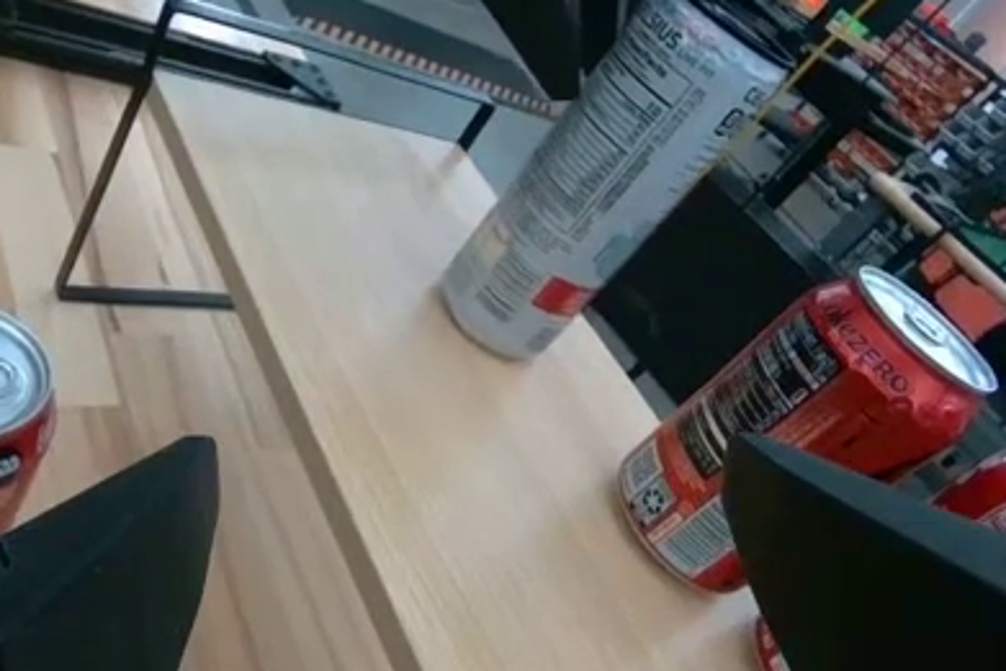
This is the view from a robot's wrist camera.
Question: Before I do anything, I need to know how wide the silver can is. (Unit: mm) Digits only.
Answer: 53

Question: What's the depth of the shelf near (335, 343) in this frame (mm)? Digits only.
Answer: 312

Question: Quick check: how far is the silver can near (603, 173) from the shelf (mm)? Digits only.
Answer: 116

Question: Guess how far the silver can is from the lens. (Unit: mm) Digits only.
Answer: 300

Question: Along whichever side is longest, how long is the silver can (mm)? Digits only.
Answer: 152

